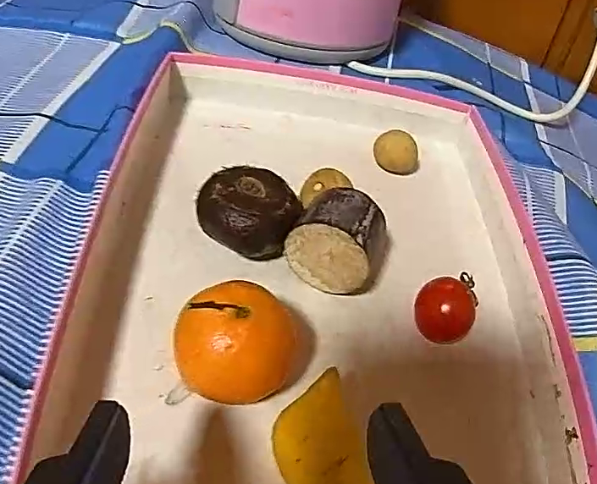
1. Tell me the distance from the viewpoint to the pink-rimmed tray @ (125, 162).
212 millimetres.
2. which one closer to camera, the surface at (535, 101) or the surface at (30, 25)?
The surface at (30, 25).
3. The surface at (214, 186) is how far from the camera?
210 millimetres.
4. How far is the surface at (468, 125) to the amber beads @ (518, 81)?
Not in the image.
